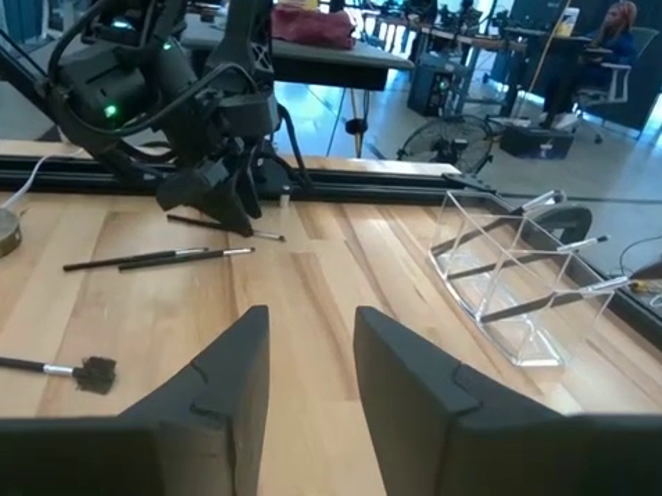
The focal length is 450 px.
If the gripper swept sideways toward the makeup brush at pixel column 93, row 377, which of its sides, right or left, would the gripper reach last, as seen from the camera?
Left
If the brush handle at pixel column 22, row 364 were knocked straight sideways toward the closer of the photo's left and right edges, which edge would it head for, right or left?
Left
To grab the makeup brush at pixel column 93, row 377, should the gripper move toward the left or right side of the image?
Left
